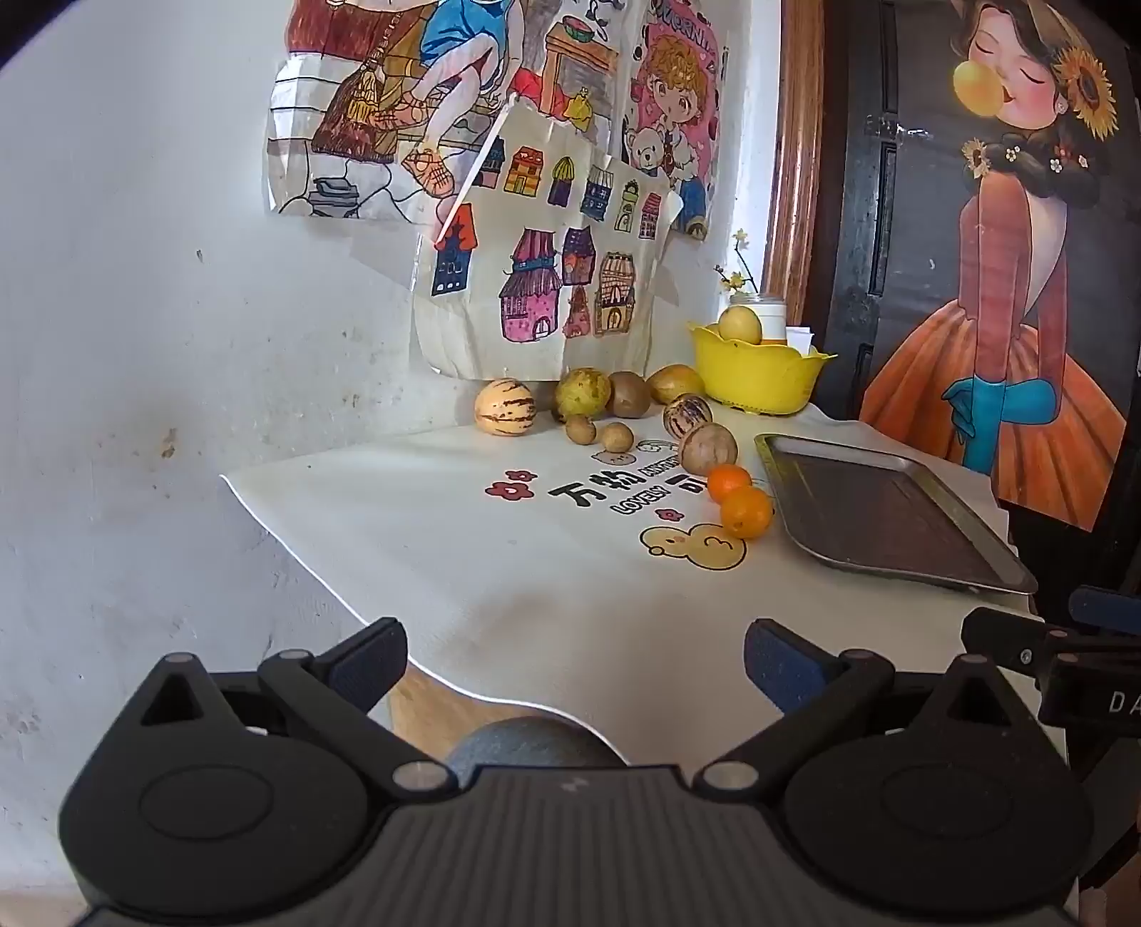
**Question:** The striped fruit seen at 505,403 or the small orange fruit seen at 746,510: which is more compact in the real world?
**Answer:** the small orange fruit

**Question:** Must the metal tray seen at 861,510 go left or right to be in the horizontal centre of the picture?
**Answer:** left

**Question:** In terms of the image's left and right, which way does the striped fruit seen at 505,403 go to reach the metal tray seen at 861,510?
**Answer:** right

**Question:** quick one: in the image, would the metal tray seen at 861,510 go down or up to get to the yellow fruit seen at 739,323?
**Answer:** up

